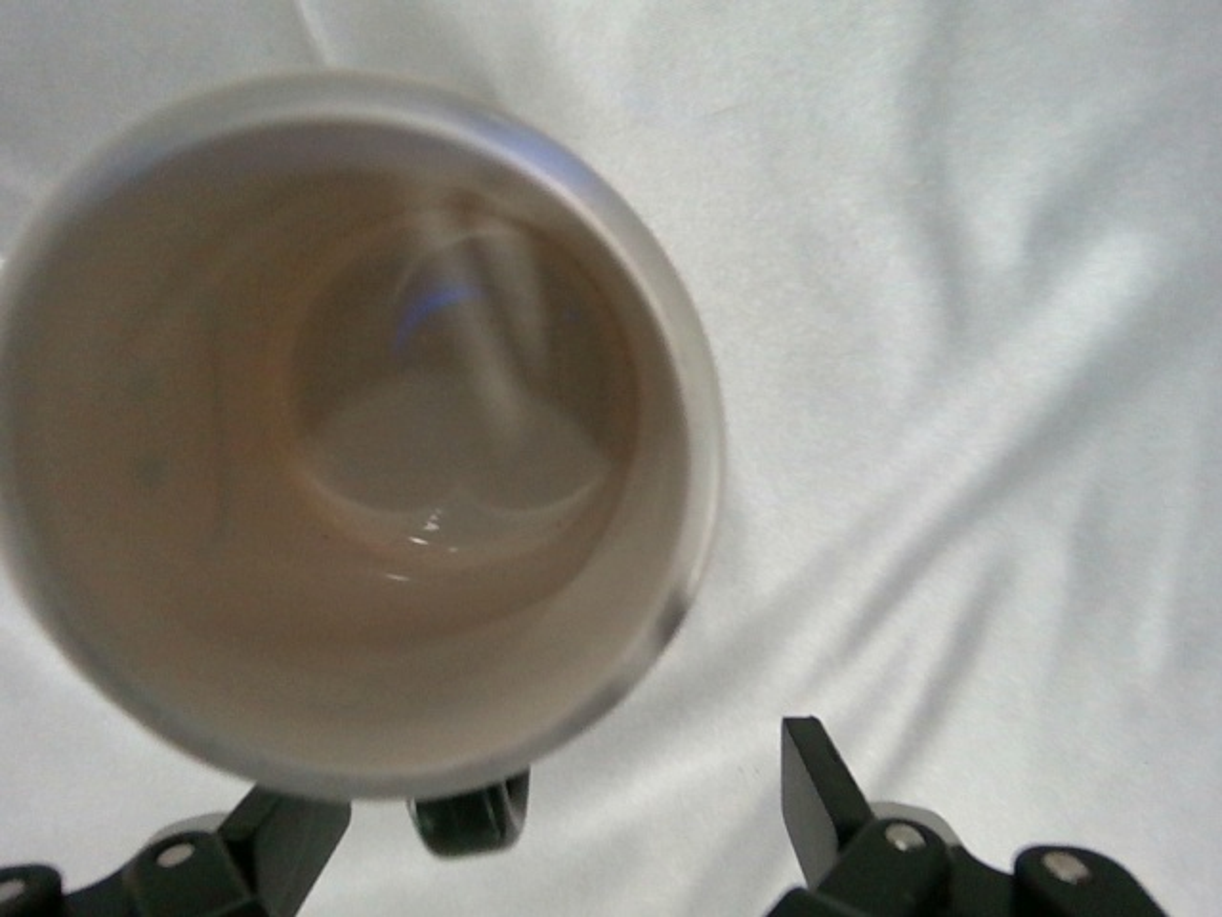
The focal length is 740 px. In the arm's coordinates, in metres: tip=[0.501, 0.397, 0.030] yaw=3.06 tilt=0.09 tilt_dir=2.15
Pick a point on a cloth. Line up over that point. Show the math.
Cloth: pixel (936, 218)
Going straight down, the gripper lands at: (566, 675)
Error right in the image ~ 0.089 m
Error up in the image ~ 0.112 m
Image right, in the arm's axes = (cos(yaw), sin(yaw)) = (cos(3.06), sin(3.06)) = (-0.997, 0.082)
Image up, in the arm's axes = (-sin(yaw), cos(yaw)) = (-0.082, -0.997)
Move = error right * image right + error up * image up = 0.089 * (-0.997, 0.082) + 0.112 * (-0.082, -0.997) = (-0.098, -0.104) m
New position = tip + move = (0.501, 0.397) + (-0.098, -0.104) = (0.403, 0.293) m
Length of the move = sqrt((-0.098)**2 + (-0.104)**2) = 0.143 m
Lined up already (within 0.02 m)? 0.143 >= 0.02, so no
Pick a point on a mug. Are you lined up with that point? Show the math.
Mug: pixel (363, 449)
Going straight down, the gripper lands at: (566, 675)
Error right in the image ~ -0.046 m
Error up in the image ~ 0.060 m
Image right, in the arm's axes = (cos(yaw), sin(yaw)) = (cos(3.06), sin(3.06)) = (-0.997, 0.082)
Image up, in the arm's axes = (-sin(yaw), cos(yaw)) = (-0.082, -0.997)
Move = error right * image right + error up * image up = -0.046 * (-0.997, 0.082) + 0.060 * (-0.082, -0.997) = (0.041, -0.064) m
New position = tip + move = (0.501, 0.397) + (0.041, -0.064) = (0.542, 0.333) m
Length of the move = sqrt(0.041**2 + (-0.064)**2) = 0.076 m
Lined up (within 0.02 m)? 0.076 >= 0.02, so no
